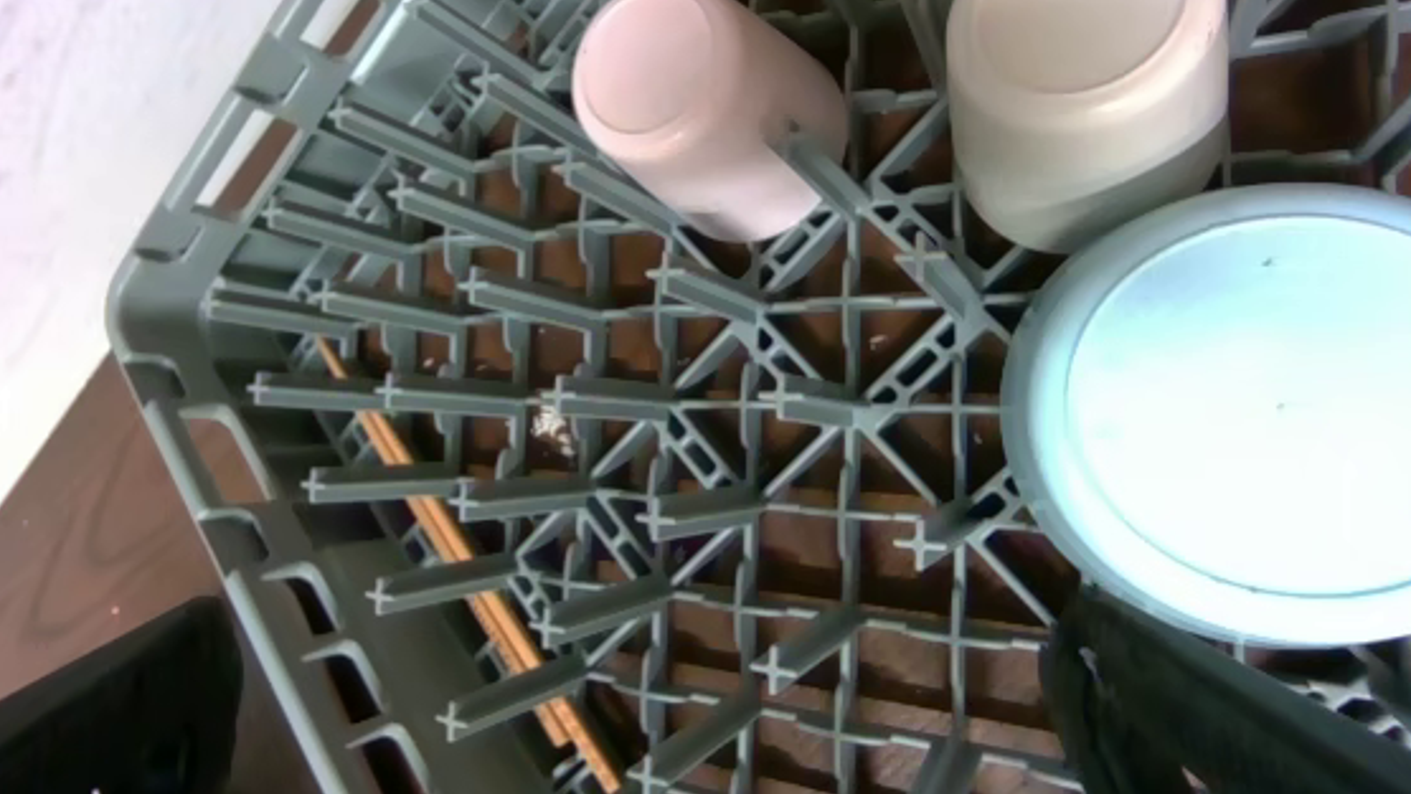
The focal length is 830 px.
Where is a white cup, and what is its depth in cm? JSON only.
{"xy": [696, 79], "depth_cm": 23.5}
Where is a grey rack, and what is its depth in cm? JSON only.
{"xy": [831, 455], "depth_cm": 30.3}
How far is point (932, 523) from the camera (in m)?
0.266
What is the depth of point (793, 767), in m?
0.306
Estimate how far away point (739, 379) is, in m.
0.323
